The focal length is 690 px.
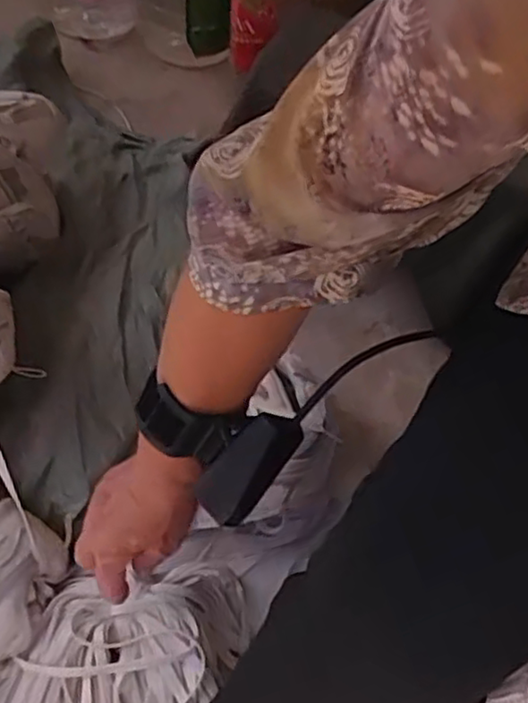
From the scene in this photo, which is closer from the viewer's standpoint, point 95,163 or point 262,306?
point 262,306

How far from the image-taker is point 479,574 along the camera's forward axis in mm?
343

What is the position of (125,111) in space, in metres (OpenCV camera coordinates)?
(-0.217, -0.381, 1.092)

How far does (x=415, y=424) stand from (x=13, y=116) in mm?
600

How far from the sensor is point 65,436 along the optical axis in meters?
0.714

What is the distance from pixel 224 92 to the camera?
3.935 feet

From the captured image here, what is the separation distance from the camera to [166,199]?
82.6 centimetres

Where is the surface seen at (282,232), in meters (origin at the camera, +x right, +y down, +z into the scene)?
(0.009, -0.054, 0.307)

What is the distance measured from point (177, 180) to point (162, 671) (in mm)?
521

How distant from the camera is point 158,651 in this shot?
0.552m

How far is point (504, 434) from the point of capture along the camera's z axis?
14.14 inches

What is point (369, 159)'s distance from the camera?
269 mm

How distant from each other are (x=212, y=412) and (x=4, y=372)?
0.995 feet

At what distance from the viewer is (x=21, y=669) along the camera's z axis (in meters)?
0.565

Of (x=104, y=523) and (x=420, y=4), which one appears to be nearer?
(x=420, y=4)

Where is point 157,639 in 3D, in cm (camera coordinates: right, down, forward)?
(-8.2, 22.4, 55.4)

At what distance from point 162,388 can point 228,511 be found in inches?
3.24

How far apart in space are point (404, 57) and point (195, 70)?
1.030 m

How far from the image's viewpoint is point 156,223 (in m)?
0.824

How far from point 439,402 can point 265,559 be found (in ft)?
1.170

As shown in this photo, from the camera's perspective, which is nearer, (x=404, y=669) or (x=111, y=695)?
(x=404, y=669)

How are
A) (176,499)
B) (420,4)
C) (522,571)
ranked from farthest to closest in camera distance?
1. (176,499)
2. (522,571)
3. (420,4)

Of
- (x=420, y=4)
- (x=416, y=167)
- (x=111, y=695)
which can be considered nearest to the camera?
(x=420, y=4)
